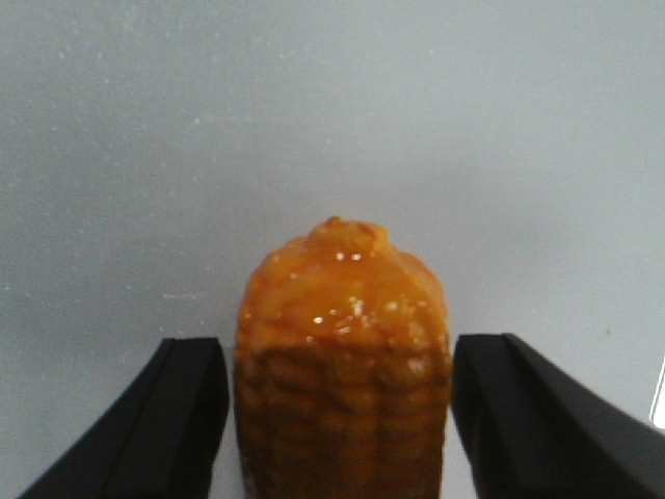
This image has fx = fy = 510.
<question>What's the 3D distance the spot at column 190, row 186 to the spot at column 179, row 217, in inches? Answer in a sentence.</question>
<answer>The Euclidean distance from the spot at column 190, row 186 to the spot at column 179, row 217 measures 0.3 in.</answer>
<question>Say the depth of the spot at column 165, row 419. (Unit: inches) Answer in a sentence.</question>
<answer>The distance from the camera to the spot at column 165, row 419 is 3.4 in.</answer>
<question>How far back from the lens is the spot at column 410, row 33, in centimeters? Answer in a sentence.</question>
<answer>The estimated depth of the spot at column 410, row 33 from the camera is 12.1 cm.</answer>
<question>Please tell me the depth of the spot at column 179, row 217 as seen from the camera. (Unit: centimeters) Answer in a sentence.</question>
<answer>The distance between the lens and the spot at column 179, row 217 is 12.3 cm.</answer>
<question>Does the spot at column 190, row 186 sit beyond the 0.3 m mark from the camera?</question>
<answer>No</answer>
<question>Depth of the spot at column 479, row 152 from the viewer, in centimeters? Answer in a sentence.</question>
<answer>Relative to the camera, the spot at column 479, row 152 sits at a depth of 12.7 cm.</answer>
